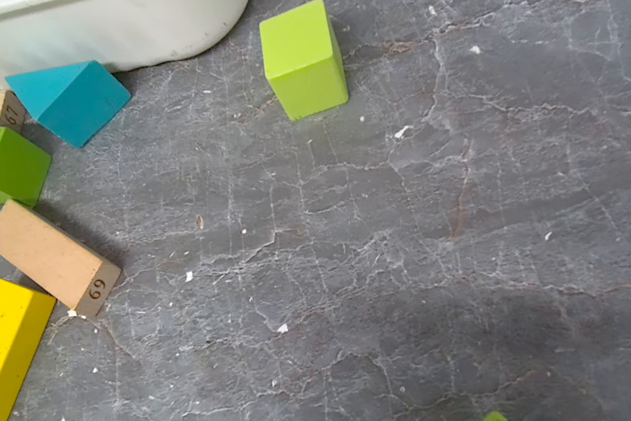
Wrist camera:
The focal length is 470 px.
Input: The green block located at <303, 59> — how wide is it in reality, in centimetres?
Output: 3.2 cm wide.
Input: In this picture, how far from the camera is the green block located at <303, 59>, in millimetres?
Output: 195 mm from the camera.
